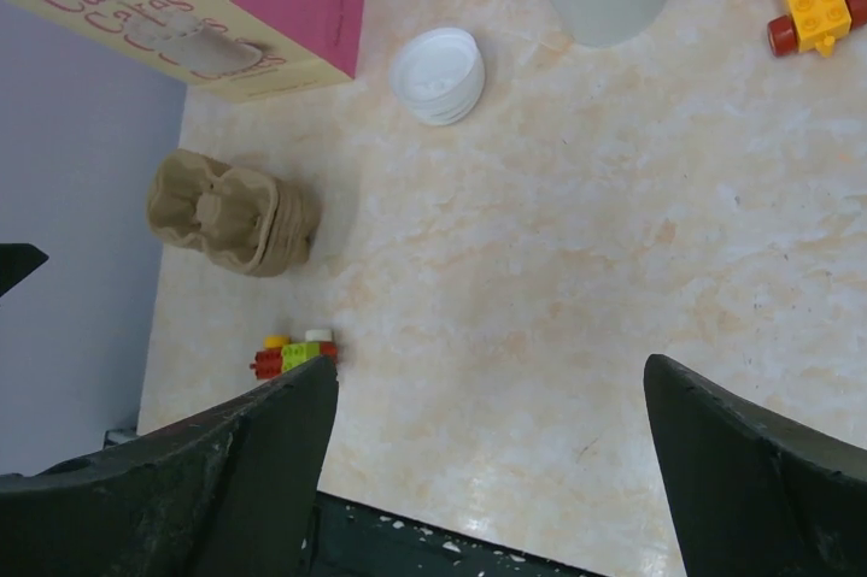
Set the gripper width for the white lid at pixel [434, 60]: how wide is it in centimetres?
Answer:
8.8
